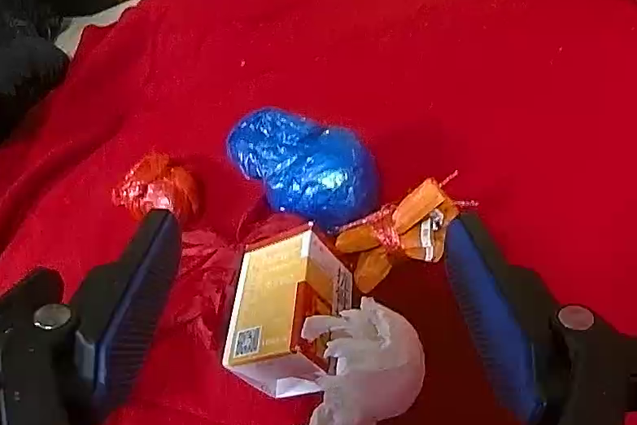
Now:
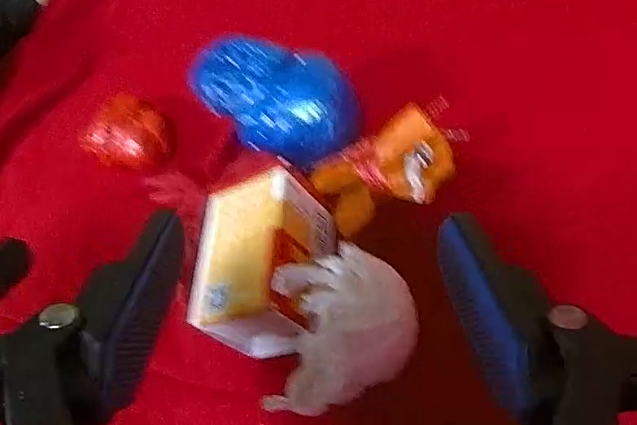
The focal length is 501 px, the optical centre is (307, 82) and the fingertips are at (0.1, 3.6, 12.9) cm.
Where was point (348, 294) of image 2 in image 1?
[364, 340]
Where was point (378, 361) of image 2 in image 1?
[390, 398]
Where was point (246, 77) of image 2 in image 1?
[275, 144]
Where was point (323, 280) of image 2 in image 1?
[342, 327]
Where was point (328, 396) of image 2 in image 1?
out of view
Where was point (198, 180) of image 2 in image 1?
[228, 238]
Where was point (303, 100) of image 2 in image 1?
[328, 168]
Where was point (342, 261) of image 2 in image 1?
[360, 312]
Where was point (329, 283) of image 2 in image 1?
[348, 330]
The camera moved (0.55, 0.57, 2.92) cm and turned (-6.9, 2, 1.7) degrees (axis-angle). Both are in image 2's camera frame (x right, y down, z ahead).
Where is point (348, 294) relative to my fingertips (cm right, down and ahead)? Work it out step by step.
In image 1: (364, 340)
Lens distortion: too large to triangulate
Depth by eye ≈ 16.8 cm
Right of the camera ≈ 1.4 cm
Down from the camera ≈ 7.6 cm
From the fingertips = (right, down, depth) - fingertips = (1.4, 7.6, 16.8) - (0.1, 3.6, 12.9) = (1.3, 4.0, 3.9) cm
Would closing now pinch that exact spot? no
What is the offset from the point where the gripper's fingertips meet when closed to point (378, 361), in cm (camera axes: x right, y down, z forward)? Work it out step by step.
In image 1: (390, 398)
Lens distortion: too large to triangulate
Depth by eye ≈ 15.8 cm
Right of the camera ≈ 2.5 cm
Down from the camera ≈ 9.9 cm
From the fingertips = (right, down, depth) - fingertips = (2.5, 9.9, 15.8) - (0.1, 3.6, 12.9) = (2.4, 6.3, 2.9) cm
Would closing now pinch that exact spot? no
